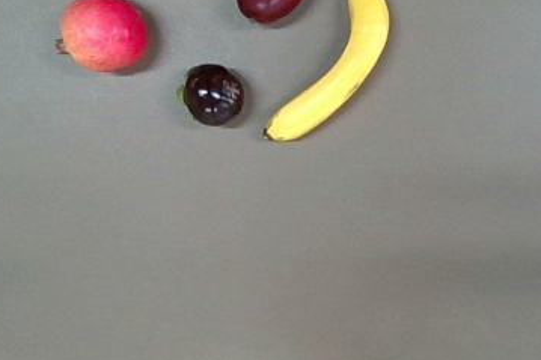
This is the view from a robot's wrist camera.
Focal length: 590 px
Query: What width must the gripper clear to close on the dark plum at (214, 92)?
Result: 5.6cm
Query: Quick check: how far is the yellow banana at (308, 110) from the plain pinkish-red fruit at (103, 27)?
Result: 20.7cm
